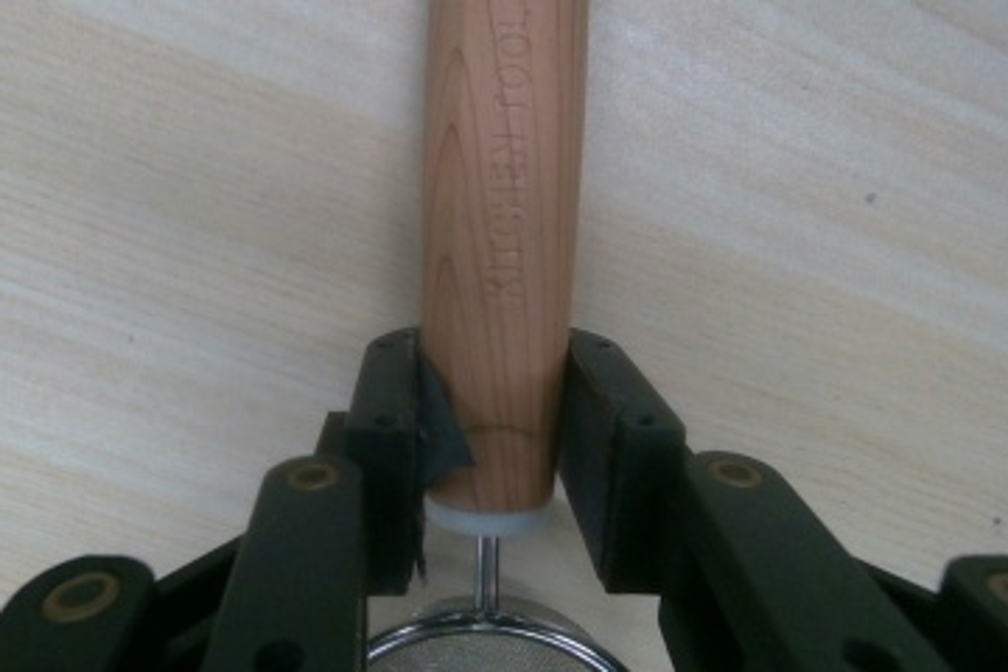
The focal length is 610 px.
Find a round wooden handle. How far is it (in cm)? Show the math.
Location: (502, 141)
Opposite edges: (425, 251), (573, 258)
Span in the image = √((573 − 425)² + (258 − 251)²) = 148 px
Real span ≈ 2.2 cm
Distance from the camera = focal length × real span ÷ span in the image = 610 × 2.2 ÷ 148 = 9.1 cm
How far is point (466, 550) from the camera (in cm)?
12.9
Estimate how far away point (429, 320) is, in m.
0.094
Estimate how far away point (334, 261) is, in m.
0.122
